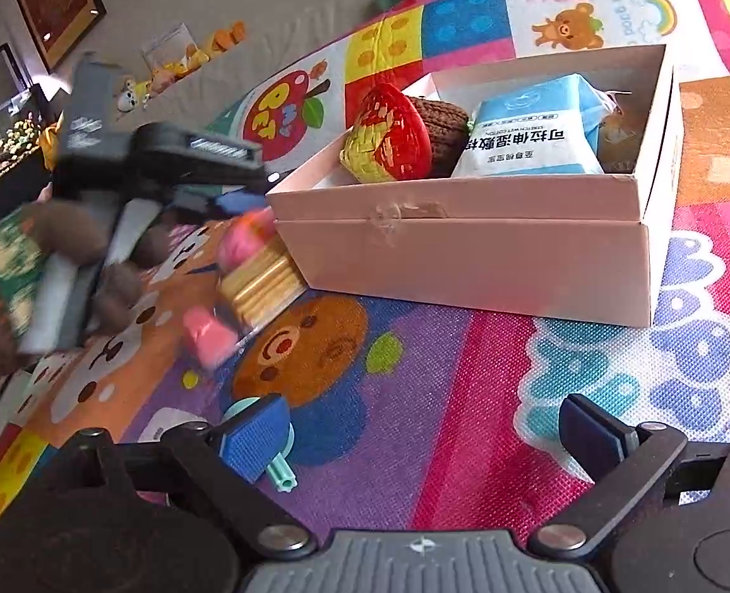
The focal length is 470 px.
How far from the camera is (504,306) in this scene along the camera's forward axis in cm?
20.2

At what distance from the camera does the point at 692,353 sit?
0.143 m

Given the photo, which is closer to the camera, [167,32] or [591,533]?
[591,533]

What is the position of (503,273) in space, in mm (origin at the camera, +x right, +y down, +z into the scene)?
(57, -9, 188)

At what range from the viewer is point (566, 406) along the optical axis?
12.3cm

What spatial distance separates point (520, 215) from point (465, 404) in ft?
0.247

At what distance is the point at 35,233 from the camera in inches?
7.74

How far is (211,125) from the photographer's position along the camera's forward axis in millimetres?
670

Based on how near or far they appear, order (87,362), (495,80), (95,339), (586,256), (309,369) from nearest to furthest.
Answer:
(586,256), (309,369), (495,80), (87,362), (95,339)

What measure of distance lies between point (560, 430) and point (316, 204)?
15.4 centimetres

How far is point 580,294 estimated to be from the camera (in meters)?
0.171

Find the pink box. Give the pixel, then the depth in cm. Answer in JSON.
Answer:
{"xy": [477, 252], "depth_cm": 18.8}

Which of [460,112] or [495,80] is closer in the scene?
[460,112]

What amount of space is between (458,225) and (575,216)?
0.049 m

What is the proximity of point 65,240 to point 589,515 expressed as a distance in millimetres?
252

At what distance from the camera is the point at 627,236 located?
141mm

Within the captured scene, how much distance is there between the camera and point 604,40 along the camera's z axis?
353mm

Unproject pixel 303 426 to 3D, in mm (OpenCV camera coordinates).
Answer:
(-29, 58, 206)
